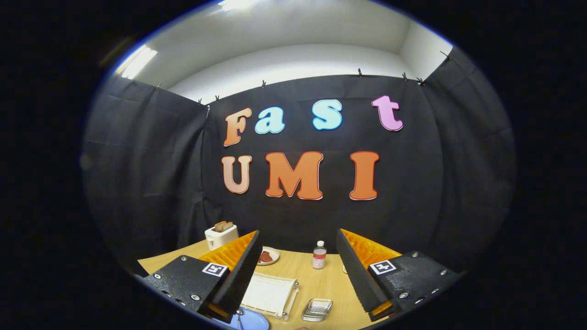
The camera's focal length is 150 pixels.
please estimate depth for the small bottle at pixel [319, 255]
Roughly is fine. Spell it out.
=> Fifty-five centimetres.
depth from camera for the wooden desk at pixel [320, 279]
Roughly is fine. Spell it out.
=> Forty-seven centimetres.
What depth would a depth sensor at the camera report for the spot at [317, 165]? Roughly is fine. Spell it out.
=> Eighty-three centimetres.
Need the farther of the white toaster at pixel [221, 234] and the spot at [344, 65] from the camera.
=> The spot at [344, 65].
which is deeper the spot at [337, 161] or the spot at [320, 250]
=> The spot at [337, 161].
I want to know how far the spot at [229, 151] is from the camera. Roughly is fine. Spell it out.
=> One hundred four centimetres.
distance camera the spot at [313, 272]
Roughly is fine. Spell it out.
=> Fifty-three centimetres.
